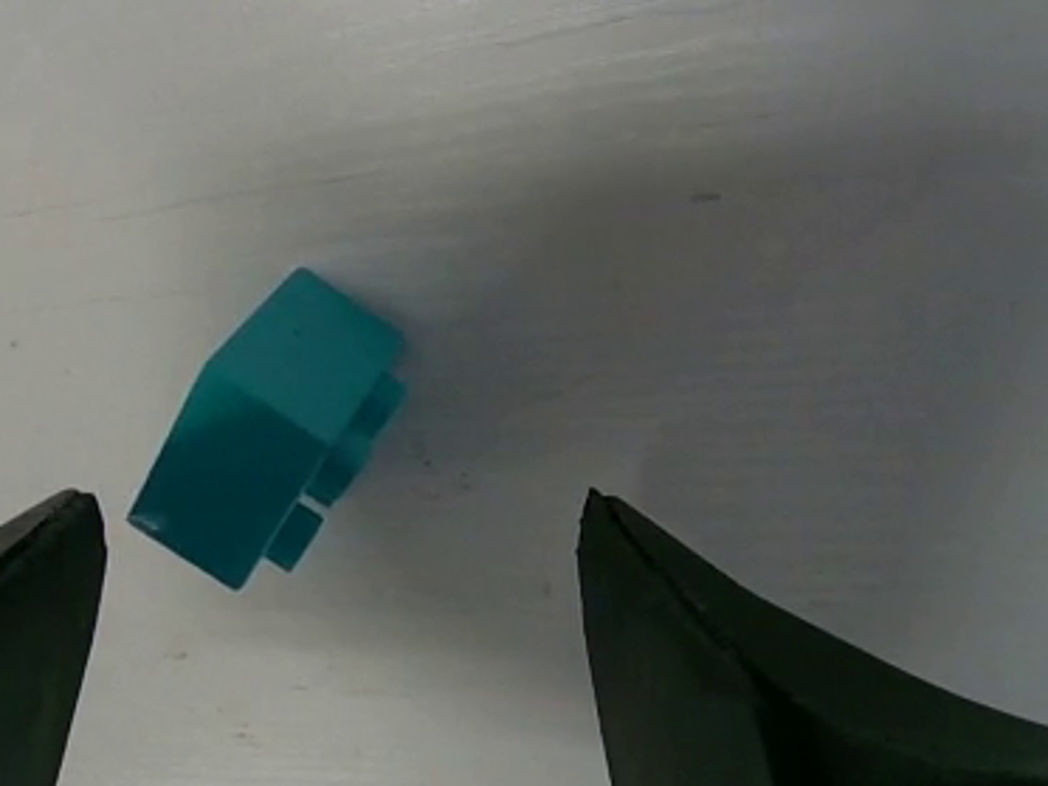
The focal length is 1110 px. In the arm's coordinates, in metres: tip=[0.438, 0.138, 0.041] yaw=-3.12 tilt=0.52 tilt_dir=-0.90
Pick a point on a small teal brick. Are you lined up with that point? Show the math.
Small teal brick: at (288, 409)
Going straight down, the gripper lands at: (402, 434)
Offset right in the picture ≈ -0.005 m
Offset up in the picture ≈ 0.018 m
Picture right, in the arm's axes = (cos(yaw), sin(yaw)) = (cos(-3.12), sin(-3.12)) = (-1.000, -0.022)
Picture up, in the arm's axes = (-sin(yaw), cos(yaw)) = (0.022, -1.000)
Move = offset right · picture right + offset up · picture up = -0.005 · (-1.000, -0.022) + 0.018 · (0.022, -1.000) = (0.005, -0.018) m
New position = tip + move = (0.438, 0.138) + (0.005, -0.018) = (0.443, 0.120) m
Length of the move = √(0.005² + (-0.018)²) = 0.019 m
Lined up (within 0.02 m)? 0.019 < 0.02, so yes
